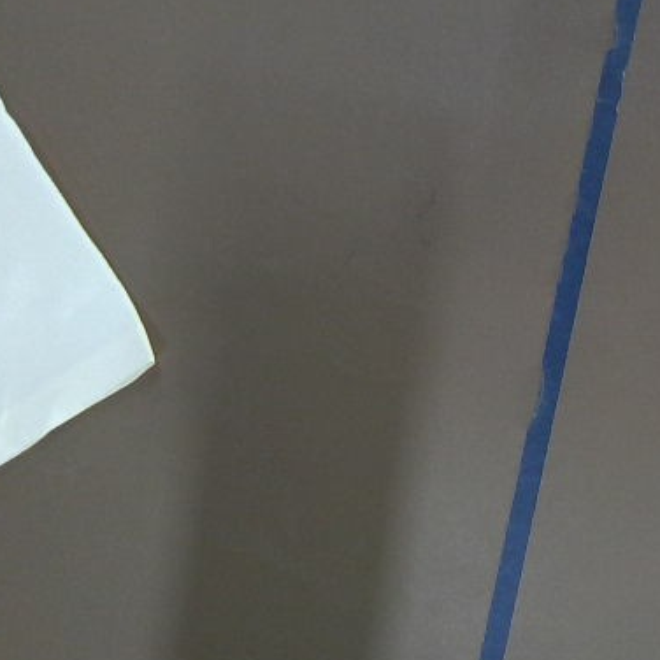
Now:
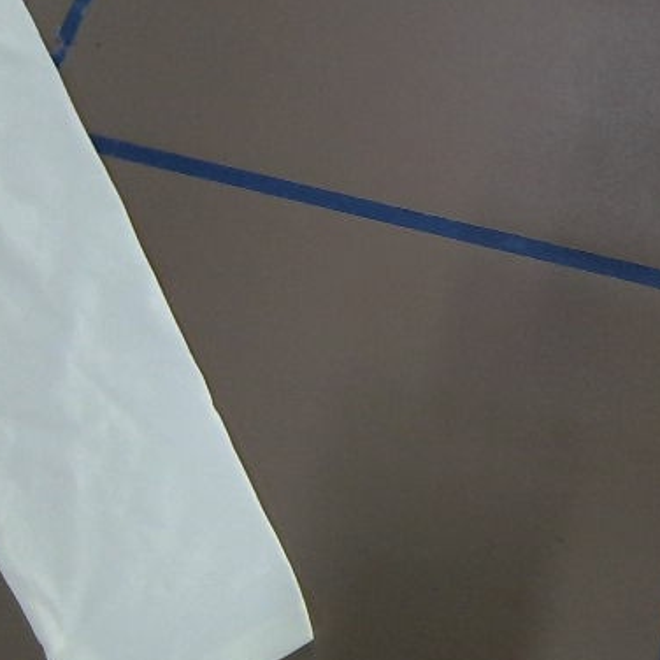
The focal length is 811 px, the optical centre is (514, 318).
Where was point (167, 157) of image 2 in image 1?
out of view
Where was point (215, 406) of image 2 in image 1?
[9, 111]
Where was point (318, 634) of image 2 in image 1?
[165, 356]
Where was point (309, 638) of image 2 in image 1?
[152, 361]
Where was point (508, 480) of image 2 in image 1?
[364, 178]
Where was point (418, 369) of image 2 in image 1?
[248, 52]
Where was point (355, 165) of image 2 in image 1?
out of view
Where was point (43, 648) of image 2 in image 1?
out of view
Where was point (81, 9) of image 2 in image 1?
out of view
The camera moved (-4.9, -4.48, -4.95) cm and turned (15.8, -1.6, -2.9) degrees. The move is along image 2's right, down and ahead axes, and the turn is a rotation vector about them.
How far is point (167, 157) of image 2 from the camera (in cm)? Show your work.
Match in image 1: out of view, so can't triangulate
Depth ≈ 43.9 cm
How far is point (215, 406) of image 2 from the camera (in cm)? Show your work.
Match in image 1: (9, 111)
Lens distortion: small
Without the rotation = (9, 111) rotated by (-15.8, 1.6, 2.9) degrees = (61, 317)
Shift in x = 61 - 215 = -154 px
Pixels from centre = 61 - 514 = -453 px
Depth = (focal length · move right - pixels from centre · move ahead) / shift = (811 · (-4.9) - (-453) · (-4.95)) / (-154) = (-3973.9 - 2242.35) / (-154) = -6216.25 / (-154) = 40.4 cm
